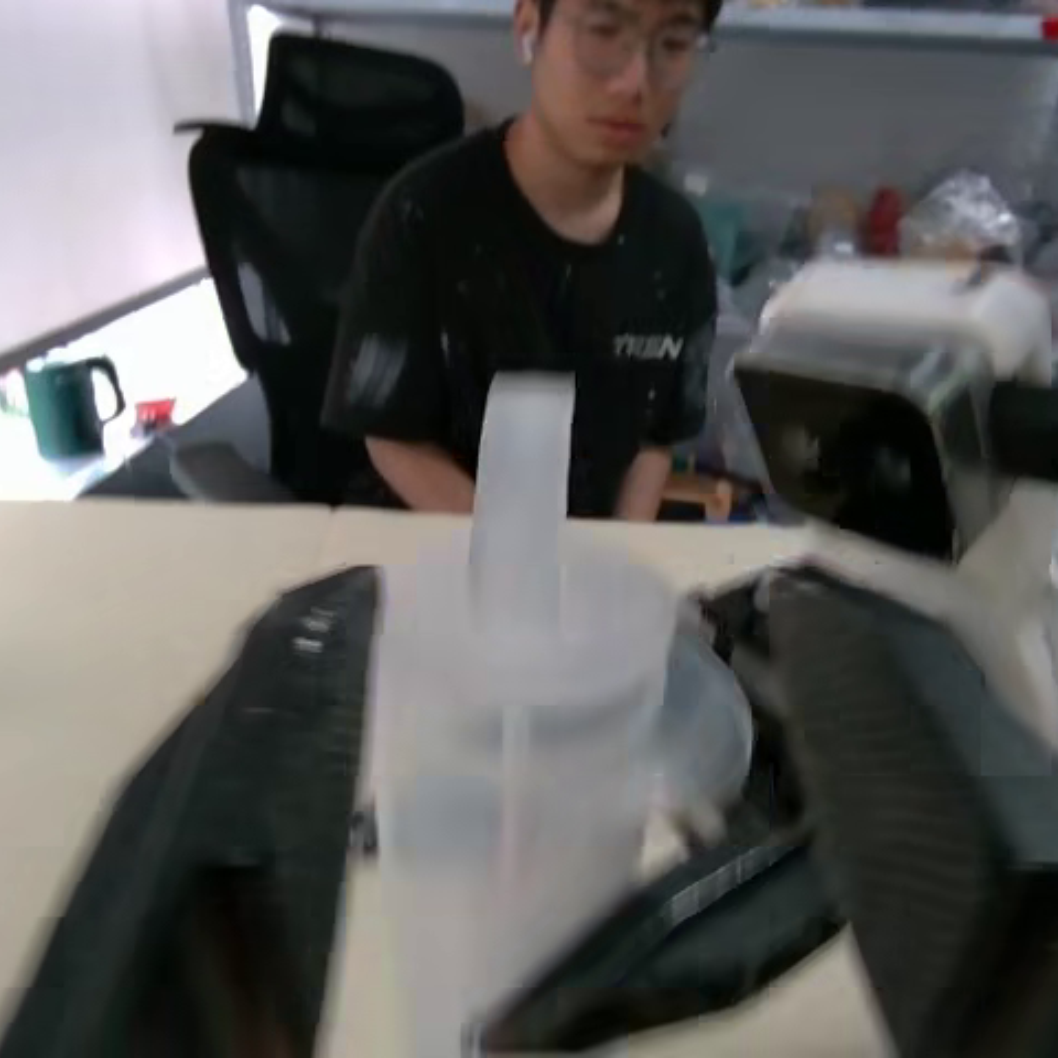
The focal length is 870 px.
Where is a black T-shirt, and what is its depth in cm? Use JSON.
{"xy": [530, 309], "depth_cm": 88.9}
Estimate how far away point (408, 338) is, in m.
0.87
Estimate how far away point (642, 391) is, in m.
0.96
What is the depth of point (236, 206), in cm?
111.3
